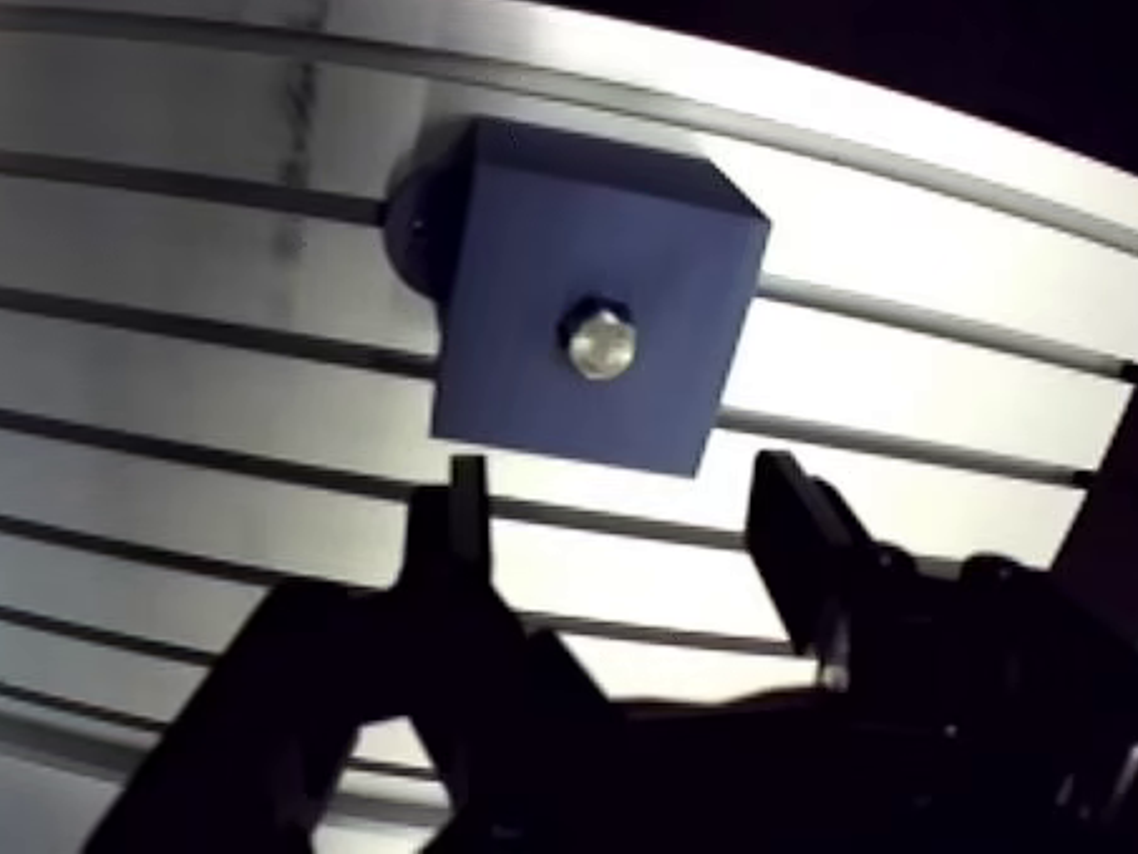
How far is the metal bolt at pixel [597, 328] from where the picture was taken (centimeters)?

23.2 cm or so.

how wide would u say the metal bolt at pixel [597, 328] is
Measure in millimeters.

Something like 18 mm.

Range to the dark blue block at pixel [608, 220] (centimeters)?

Somewhere near 22.9 cm.

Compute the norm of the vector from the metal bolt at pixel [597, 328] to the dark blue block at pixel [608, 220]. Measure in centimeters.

About 2.6 cm, straight-line.

